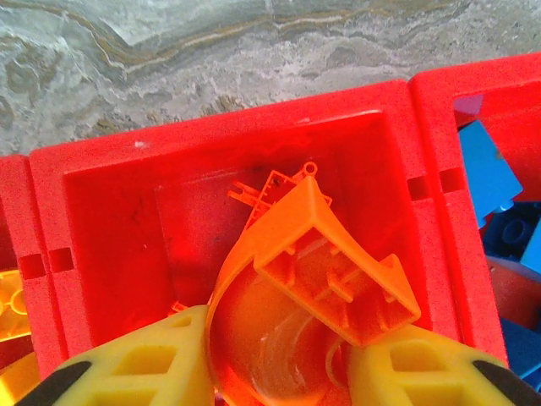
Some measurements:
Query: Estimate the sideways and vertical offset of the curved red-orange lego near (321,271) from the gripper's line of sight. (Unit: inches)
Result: 0.3 right / 1.1 up
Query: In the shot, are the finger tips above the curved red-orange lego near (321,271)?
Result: no
